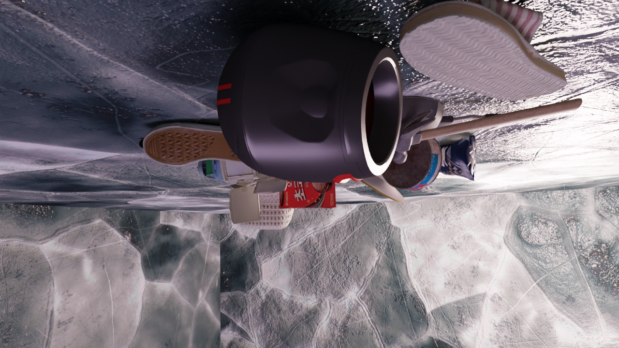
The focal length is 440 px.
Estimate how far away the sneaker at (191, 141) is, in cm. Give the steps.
Opposite edges: (142, 147), (226, 141)
Actual size across the line of sight ≈ 16.4 cm
Size in the image = sqrt((226 - 142)^2 + (147 - 141)^2) = 84 px
Distance = focal length * actual size / size in the image = 440 * 16.4 / 84 = 85.9 cm
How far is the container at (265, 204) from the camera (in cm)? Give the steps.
Opposite edges: (229, 209), (293, 209)
Actual size across the line of sight ≈ 18.2 cm
Size in the image = 293 - 229 = 64 px
Distance = focal length * actual size / size in the image = 440 * 18.2 / 64 = 125.1 cm
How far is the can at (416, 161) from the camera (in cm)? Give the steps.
Opposite edges: (390, 185), (438, 144)
Actual size across the line of sight ≈ 13.5 cm
Size in the image = sqrt((438 - 390)^2 + (185 - 144)^2) = 63 px
Distance = focal length * actual size / size in the image = 440 * 13.5 / 63 = 94.3 cm
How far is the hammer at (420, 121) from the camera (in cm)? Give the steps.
Opposite edges: (392, 158), (582, 100)
Actual size across the line of sight ≈ 34.0 cm
Size in the image = sqrt((582 - 392)^2 + (158 - 100)^2) = 199 px
Distance = focal length * actual size / size in the image = 440 * 34.0 / 199 = 75.2 cm
